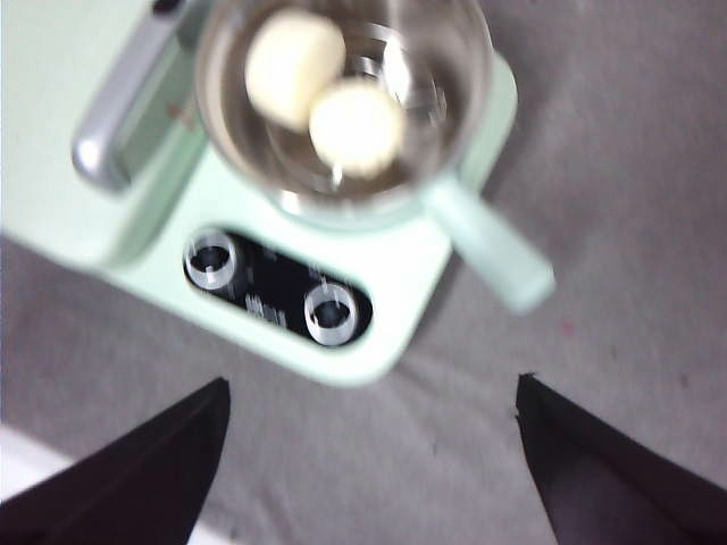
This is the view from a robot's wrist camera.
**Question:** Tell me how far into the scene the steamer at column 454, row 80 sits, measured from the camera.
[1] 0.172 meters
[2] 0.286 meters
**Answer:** [2] 0.286 meters

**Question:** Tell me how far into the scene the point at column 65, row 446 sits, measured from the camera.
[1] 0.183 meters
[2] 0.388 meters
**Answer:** [2] 0.388 meters

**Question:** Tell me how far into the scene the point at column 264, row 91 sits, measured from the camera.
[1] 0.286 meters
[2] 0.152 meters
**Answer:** [1] 0.286 meters

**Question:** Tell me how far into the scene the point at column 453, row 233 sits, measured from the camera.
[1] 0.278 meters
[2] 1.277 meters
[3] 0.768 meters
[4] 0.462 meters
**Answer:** [1] 0.278 meters

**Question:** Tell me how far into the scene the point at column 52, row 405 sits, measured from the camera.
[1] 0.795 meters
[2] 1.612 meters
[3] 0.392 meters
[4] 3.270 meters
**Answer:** [3] 0.392 meters

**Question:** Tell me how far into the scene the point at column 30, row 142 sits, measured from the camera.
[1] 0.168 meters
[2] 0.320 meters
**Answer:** [2] 0.320 meters

